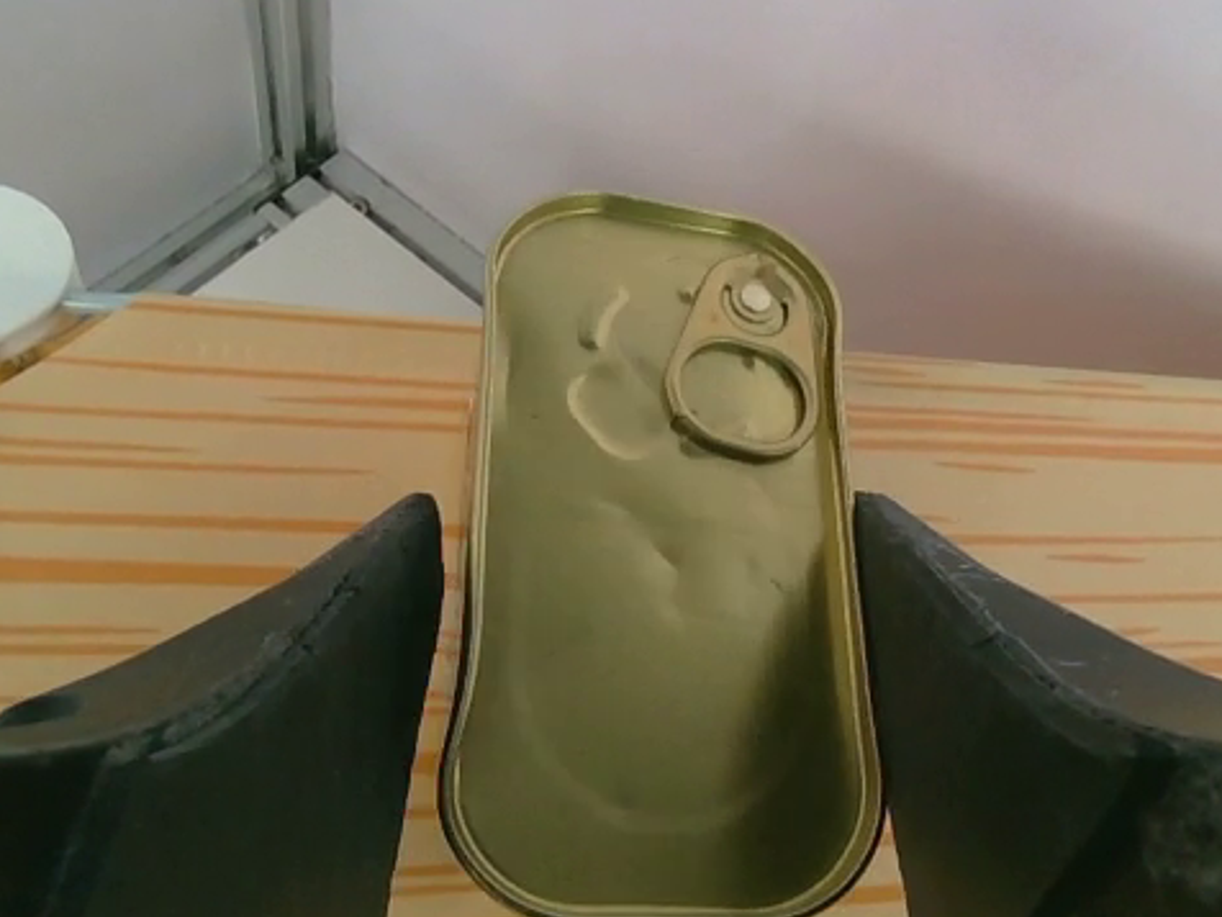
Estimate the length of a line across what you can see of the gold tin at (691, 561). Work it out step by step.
True span: about 5.4 cm
Edges: (465, 561), (853, 561)
Span in the image = 853 - 465 = 388 px
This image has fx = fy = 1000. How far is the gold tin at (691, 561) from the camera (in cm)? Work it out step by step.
Depth = focal length * true span / span in the image = 1000 * 5.4 / 388 = 13.9 cm
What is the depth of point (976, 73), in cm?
33.7
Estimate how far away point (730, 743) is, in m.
0.127
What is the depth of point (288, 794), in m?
0.087
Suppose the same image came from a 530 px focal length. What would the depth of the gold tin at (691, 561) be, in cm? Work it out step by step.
Depth = focal length * true span / span in the image = 530 * 5.4 / 388 = 7.4 cm
